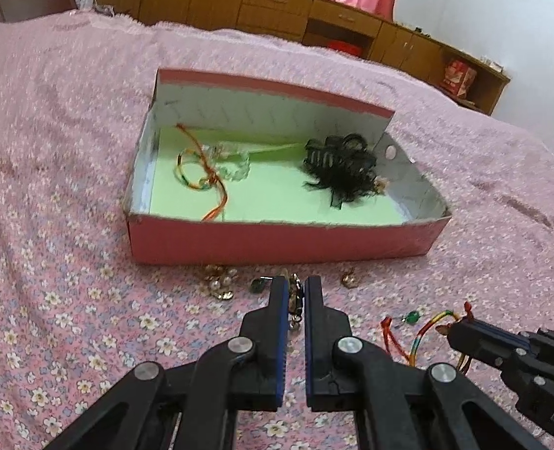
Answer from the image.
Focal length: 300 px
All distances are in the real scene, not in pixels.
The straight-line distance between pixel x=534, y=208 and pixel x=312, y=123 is 45.4 cm.
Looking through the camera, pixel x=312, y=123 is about 32.5 cm away.
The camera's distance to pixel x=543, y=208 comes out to 43.1 cm.
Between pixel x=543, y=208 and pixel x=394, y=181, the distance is 40.9 cm.
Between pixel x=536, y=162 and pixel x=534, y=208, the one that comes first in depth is pixel x=534, y=208.
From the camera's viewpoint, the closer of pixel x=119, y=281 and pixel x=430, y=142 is pixel x=119, y=281.
